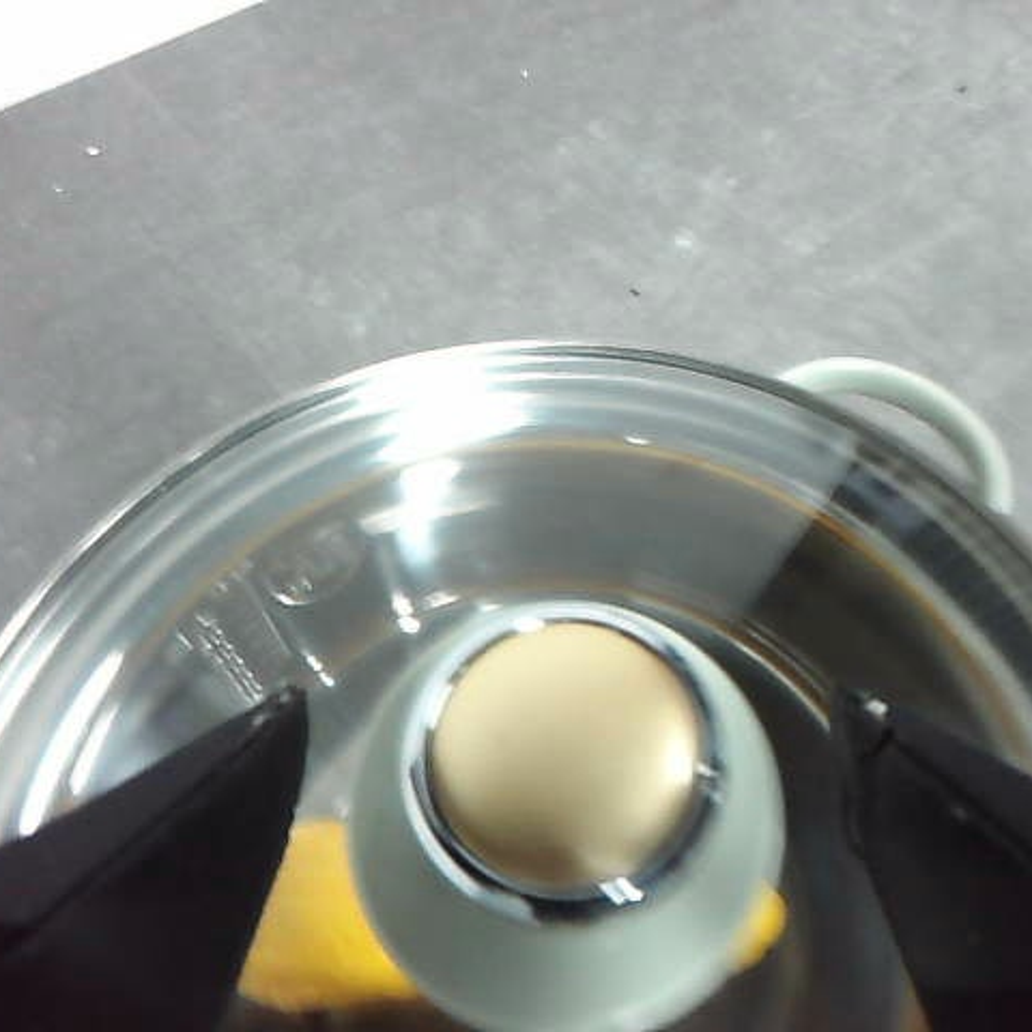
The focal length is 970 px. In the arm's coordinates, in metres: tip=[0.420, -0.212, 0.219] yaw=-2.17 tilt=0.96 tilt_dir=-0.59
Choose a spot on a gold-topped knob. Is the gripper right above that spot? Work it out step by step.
Gold-topped knob: at (566, 742)
Going straight down, the gripper lands at: (570, 741)
Error right in the image ≈ 0.000 m
Error up in the image ≈ 0.000 m
Image right, in the arm's axes = (cos(yaw), sin(yaw)) = (cos(-2.17), sin(-2.17)) = (-0.564, -0.826)
Image up, in the arm's axes = (-sin(yaw), cos(yaw)) = (0.826, -0.564)
Move = error right × image right + error up × image up = 0.000 × (-0.564, -0.826) + 0.000 × (0.826, -0.564) = (0.000, 0.000) m
New position = tip + move = (0.420, -0.212) + (0.000, 0.000) = (0.420, -0.212) m
Distance to move = √(0.000² + 0.000²) = 0.000 m
Lined up (within 0.02 m)? 0.000 < 0.02, so yes
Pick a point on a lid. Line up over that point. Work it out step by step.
Lid: at (437, 489)
Going straight down, the gripper lands at: (570, 741)
Error right in the image ≈ -0.034 m
Error up in the image ≈ 0.093 m
Image right, in the arm's axes = (cos(yaw), sin(yaw)) = (cos(-2.17), sin(-2.17)) = (-0.564, -0.826)
Image up, in the arm's axes = (-sin(yaw), cos(yaw)) = (0.826, -0.564)
Move = error right × image right + error up × image up = -0.034 × (-0.564, -0.826) + 0.093 × (0.826, -0.564) = (0.096, -0.024) m
New position = tip + move = (0.420, -0.212) + (0.096, -0.024) = (0.516, -0.236) m
Distance to move = √(0.096² + (-0.024)²) = 0.099 m
Already lined up (within 0.02 m)? 0.099 ≥ 0.02, so no
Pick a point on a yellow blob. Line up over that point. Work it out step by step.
Yellow blob: at (319, 957)
Going straight down, the gripper lands at: (570, 741)
Error right in the image ≈ -0.059 m
Error up in the image ≈ -0.009 m
Image right, in the arm's axes = (cos(yaw), sin(yaw)) = (cos(-2.17), sin(-2.17)) = (-0.564, -0.826)
Image up, in the arm's axes = (-sin(yaw), cos(yaw)) = (0.826, -0.564)
Move = error right × image right + error up × image up = -0.059 × (-0.564, -0.826) + (-0.009) × (0.826, -0.564) = (0.026, 0.054) m
New position = tip + move = (0.420, -0.212) + (0.026, 0.054) = (0.446, -0.158) m
Distance to move = √(0.026² + 0.054²) = 0.060 m
Already lined up (within 0.02 m)? 0.060 ≥ 0.02, so no
